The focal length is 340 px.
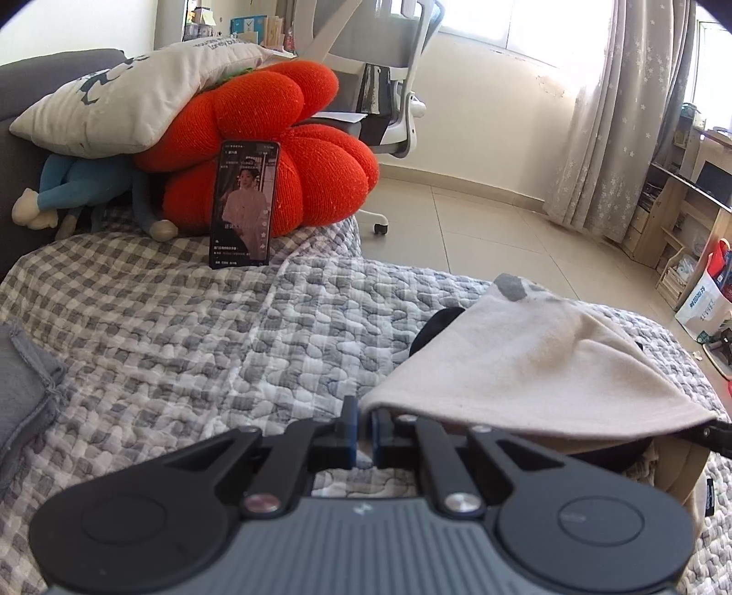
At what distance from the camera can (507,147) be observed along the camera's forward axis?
189.9 centimetres

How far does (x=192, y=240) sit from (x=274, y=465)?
435mm

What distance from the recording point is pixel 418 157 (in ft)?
6.700

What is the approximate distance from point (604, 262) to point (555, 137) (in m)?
0.896

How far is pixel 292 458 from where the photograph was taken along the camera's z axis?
7.7 centimetres

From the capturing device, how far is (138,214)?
45.9 centimetres

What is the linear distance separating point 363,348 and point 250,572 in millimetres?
271

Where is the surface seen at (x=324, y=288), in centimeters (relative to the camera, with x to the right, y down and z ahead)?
(-4.0, -3.7, 36.5)

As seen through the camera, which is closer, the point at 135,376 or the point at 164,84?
the point at 135,376

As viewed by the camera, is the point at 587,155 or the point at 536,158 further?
the point at 536,158

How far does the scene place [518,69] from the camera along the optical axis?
1.559m

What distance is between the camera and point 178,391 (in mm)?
253

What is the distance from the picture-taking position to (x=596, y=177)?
64.62 inches

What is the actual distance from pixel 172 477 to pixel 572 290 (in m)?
1.605

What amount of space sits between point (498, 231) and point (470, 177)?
0.634m

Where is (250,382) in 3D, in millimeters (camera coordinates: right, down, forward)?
(-88, 48, 261)

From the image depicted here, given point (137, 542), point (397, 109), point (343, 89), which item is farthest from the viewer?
point (397, 109)

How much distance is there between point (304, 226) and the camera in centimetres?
51.1

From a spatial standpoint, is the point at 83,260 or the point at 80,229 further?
the point at 80,229

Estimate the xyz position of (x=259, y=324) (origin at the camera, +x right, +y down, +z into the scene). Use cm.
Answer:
(-9.8, 0.2, 31.8)

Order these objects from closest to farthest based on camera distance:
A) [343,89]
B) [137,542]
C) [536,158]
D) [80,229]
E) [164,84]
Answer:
[137,542] < [164,84] < [80,229] < [343,89] < [536,158]

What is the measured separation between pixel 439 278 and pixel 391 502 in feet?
1.264

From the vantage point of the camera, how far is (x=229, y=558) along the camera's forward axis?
4.5cm
